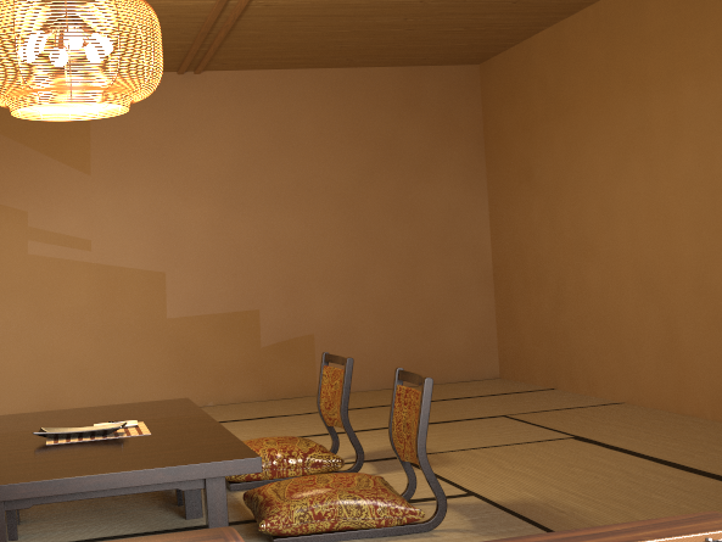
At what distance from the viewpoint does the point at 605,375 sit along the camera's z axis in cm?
701

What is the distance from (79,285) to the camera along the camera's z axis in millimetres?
7773

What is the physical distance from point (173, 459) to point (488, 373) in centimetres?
536

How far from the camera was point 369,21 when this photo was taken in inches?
270

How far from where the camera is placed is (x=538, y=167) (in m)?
7.75

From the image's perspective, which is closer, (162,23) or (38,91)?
(38,91)

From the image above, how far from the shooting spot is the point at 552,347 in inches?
304

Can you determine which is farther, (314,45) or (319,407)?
(314,45)

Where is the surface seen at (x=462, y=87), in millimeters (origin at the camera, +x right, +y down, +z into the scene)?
(796, -1454, 8615)

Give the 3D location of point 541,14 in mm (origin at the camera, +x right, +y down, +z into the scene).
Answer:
(1154, -1649, 7026)

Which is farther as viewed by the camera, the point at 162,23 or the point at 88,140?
the point at 88,140

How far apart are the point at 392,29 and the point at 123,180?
2277mm

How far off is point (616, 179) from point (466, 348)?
233cm

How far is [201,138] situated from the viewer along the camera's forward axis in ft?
26.4

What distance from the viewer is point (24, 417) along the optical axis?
5.01 m

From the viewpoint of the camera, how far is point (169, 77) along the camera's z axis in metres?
7.98

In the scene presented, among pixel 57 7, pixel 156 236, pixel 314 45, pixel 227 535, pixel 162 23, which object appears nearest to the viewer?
pixel 227 535

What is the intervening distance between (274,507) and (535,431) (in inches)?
97.5

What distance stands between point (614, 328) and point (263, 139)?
2996 mm

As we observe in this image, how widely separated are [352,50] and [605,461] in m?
3.87

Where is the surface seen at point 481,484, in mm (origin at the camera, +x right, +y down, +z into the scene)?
(510, 903, 4587)

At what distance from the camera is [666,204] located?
20.4 ft

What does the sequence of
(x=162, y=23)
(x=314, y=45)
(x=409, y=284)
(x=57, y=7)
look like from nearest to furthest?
(x=57, y=7)
(x=162, y=23)
(x=314, y=45)
(x=409, y=284)
